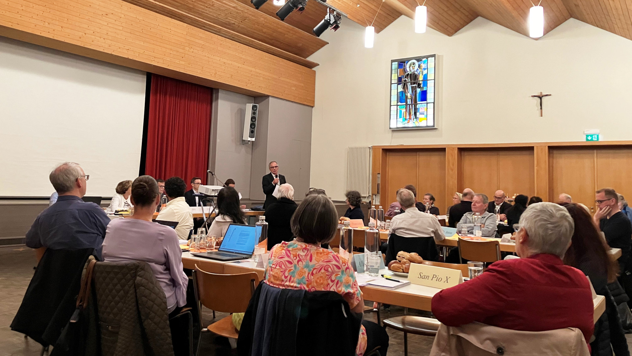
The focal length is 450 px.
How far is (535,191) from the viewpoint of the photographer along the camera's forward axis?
9188mm

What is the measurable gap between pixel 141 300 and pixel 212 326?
544mm

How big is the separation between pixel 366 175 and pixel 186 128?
4431 millimetres

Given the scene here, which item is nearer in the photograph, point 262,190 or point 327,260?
point 327,260

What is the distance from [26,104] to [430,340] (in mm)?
7289

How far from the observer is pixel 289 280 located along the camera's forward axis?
6.25ft

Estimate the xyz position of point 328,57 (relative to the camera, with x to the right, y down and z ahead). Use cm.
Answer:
(32, -321, 1198)

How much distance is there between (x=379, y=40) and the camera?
37.0ft

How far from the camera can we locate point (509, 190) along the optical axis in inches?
381

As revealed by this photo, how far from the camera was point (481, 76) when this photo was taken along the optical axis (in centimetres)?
989

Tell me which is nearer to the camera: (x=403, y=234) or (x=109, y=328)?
(x=109, y=328)

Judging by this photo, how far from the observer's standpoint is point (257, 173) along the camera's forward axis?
11.0 metres

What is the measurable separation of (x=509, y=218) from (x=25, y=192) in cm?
753

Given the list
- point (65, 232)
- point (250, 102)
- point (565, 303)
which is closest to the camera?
point (565, 303)

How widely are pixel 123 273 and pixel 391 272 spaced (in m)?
1.58

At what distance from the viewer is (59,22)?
716 centimetres

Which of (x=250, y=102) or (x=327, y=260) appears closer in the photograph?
(x=327, y=260)

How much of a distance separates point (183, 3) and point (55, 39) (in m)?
2.62

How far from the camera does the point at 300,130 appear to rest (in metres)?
11.8

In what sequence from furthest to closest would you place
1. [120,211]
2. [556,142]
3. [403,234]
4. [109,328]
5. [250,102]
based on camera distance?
[250,102] → [556,142] → [120,211] → [403,234] → [109,328]

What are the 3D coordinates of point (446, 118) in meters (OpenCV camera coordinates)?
(2.98, -1.36, 10.27)

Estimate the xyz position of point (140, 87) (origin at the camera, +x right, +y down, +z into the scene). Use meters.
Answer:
(-3.53, -1.82, 9.05)

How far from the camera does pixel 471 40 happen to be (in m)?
10.0
